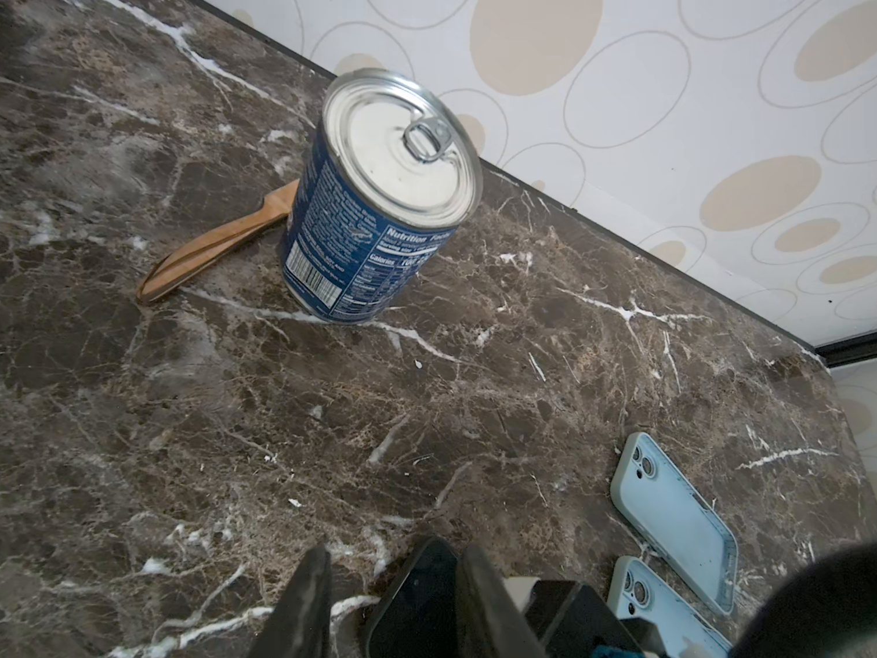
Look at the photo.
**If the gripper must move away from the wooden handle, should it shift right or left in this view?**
right

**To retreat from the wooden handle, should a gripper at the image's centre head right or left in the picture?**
right

